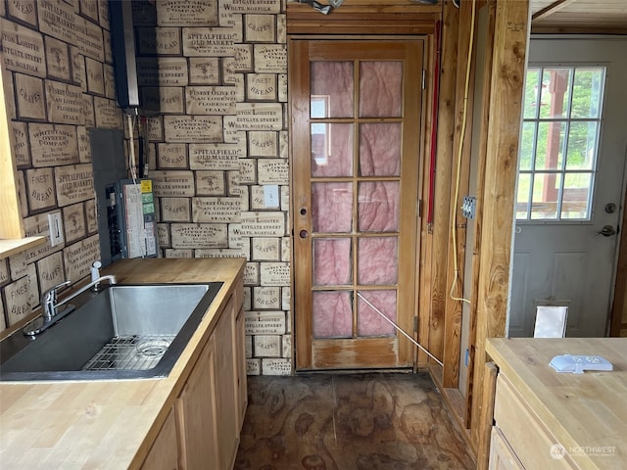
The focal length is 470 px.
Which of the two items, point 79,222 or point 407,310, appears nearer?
point 79,222

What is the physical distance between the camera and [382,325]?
3.04 m

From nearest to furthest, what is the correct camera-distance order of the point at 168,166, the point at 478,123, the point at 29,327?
the point at 29,327
the point at 478,123
the point at 168,166

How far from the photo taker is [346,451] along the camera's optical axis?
90.1 inches

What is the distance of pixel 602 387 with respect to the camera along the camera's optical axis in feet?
3.78

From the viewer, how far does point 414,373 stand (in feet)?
9.99

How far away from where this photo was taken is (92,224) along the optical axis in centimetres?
205

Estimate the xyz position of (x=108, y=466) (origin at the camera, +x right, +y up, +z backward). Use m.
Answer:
(-0.38, -0.43, -0.86)

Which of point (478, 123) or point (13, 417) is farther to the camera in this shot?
point (478, 123)

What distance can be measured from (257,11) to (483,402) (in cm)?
226

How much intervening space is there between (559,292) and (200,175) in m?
2.49

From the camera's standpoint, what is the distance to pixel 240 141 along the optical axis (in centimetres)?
274

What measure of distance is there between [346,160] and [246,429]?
5.32 ft

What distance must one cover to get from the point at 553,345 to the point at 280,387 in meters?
1.84

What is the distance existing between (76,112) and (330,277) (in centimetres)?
170

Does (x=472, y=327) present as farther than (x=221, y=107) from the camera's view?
No

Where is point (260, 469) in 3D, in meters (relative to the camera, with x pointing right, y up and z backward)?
(-0.25, -1.08, -2.16)

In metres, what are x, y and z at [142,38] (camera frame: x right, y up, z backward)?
(-0.94, 1.08, -2.58)

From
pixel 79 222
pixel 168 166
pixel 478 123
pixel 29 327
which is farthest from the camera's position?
pixel 168 166

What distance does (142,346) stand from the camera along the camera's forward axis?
1.84 m

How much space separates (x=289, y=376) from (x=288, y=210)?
1072 mm

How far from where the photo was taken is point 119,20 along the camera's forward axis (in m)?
2.22

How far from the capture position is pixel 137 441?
0.94 m
